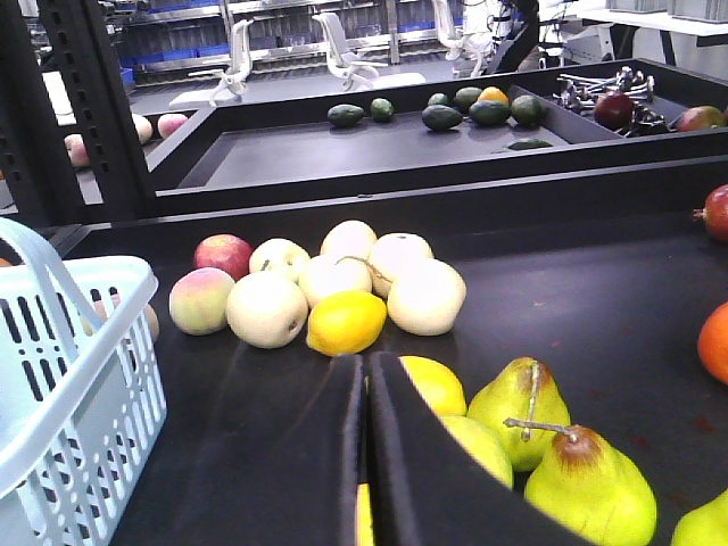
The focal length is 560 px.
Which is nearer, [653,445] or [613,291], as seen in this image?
[653,445]

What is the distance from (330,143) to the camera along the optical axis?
1.359 meters

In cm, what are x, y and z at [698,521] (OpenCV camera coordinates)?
(19.2, 15.1, 32.1)

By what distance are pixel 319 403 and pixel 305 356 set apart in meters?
0.518

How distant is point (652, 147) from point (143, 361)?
0.802 m

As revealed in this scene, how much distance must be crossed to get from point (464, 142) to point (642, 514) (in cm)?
100.2

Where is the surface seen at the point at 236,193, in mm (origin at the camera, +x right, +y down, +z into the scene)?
(-200, -99, 908)

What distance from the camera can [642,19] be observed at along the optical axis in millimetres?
2407

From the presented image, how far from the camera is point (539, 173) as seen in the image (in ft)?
2.955

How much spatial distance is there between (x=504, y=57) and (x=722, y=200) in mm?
1924

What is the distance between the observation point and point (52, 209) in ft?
2.863

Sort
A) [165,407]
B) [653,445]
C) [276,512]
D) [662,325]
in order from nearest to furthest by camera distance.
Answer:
[276,512] < [653,445] < [165,407] < [662,325]

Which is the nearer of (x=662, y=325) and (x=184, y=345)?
(x=662, y=325)

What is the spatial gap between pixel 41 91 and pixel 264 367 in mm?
572

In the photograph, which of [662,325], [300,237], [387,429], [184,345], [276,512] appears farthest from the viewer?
[300,237]

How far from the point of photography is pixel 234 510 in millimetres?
64

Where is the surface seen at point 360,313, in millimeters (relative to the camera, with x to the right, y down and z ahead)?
(-1, 59, 572)

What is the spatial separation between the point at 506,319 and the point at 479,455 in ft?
0.894

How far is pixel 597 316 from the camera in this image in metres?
0.602

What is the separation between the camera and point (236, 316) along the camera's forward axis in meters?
0.592

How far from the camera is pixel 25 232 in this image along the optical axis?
338 mm

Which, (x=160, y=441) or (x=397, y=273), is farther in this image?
(x=397, y=273)

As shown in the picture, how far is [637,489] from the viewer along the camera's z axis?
0.342m
